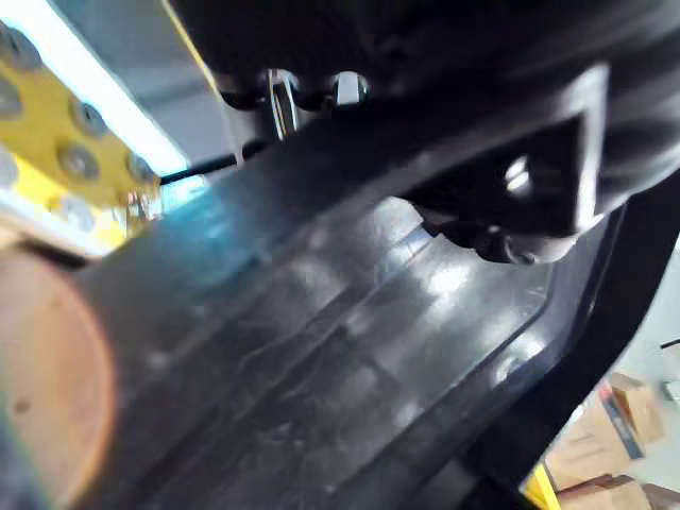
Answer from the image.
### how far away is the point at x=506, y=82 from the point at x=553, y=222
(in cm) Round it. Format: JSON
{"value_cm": 4}

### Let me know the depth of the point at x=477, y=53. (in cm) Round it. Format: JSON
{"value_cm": 6}

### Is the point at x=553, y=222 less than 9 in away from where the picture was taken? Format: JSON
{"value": true}

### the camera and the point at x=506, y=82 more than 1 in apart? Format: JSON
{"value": true}

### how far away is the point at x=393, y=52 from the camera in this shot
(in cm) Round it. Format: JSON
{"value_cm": 6}

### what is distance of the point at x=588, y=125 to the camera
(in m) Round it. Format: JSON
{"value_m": 0.07}

